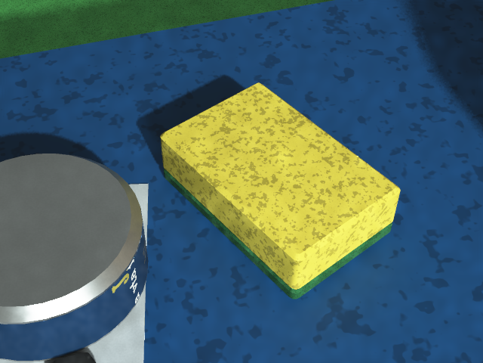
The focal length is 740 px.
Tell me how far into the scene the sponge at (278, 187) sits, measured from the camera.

The camera is 311 millimeters from the sponge at (278, 187).

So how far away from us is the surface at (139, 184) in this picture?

Estimated at 350 millimeters.

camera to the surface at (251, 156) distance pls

It's about 324 millimeters away.

